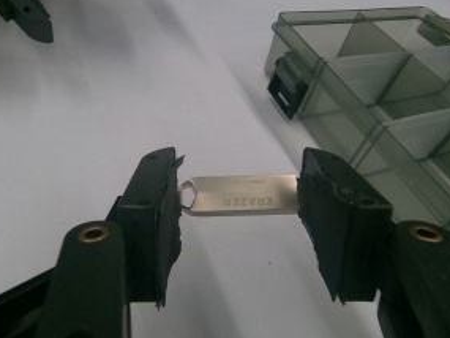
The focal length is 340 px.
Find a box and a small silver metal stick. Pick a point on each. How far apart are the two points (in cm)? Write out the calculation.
Box: at (430, 98), depth ≈ 19.4 cm
Small silver metal stick: at (239, 195), depth ≈ 9.3 cm
Difference across the image ≈ 12.5 cm
Depth difference = 19.4 - 9.3 = 10.1 cm
Distance = √(difference across the image² + depth difference²) = √(12.5² + 10.1²) = 16.1 cm
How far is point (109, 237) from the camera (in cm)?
6.4
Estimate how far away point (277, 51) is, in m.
0.21
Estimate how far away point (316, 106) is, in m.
0.19
